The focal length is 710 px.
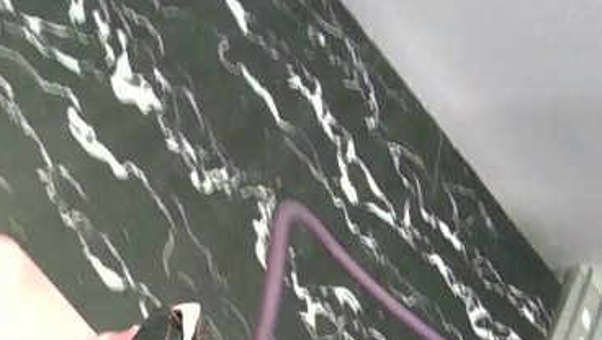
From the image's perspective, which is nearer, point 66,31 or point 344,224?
point 66,31

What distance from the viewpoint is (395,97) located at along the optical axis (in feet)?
2.127

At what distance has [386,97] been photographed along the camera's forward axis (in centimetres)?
64.1

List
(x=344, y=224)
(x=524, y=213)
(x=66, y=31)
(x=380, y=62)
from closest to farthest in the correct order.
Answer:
(x=66, y=31) → (x=344, y=224) → (x=380, y=62) → (x=524, y=213)

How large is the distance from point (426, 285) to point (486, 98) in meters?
0.188

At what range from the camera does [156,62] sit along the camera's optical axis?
491 millimetres

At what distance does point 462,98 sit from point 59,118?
38.7 cm

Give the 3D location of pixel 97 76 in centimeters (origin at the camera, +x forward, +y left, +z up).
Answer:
(45.6, 13.3, 6.2)

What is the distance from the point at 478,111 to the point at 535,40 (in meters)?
0.084

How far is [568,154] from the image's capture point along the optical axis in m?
0.676

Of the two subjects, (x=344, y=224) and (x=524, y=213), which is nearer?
(x=344, y=224)

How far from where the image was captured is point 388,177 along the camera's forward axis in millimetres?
609

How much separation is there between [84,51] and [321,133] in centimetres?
20.2

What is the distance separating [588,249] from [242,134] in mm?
398

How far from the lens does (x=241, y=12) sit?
561mm

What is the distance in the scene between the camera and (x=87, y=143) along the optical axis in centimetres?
43.4

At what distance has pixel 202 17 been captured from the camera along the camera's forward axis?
0.533 m

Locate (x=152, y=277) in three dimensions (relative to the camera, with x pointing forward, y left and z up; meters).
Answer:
(0.432, 0.093, -0.067)

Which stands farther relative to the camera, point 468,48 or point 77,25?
point 468,48

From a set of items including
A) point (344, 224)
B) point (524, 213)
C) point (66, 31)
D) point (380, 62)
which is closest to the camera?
point (66, 31)

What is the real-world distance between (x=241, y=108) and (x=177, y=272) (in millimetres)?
141

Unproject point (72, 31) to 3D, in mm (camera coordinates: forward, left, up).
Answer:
(455, 149, 90)

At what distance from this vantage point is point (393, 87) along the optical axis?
653mm
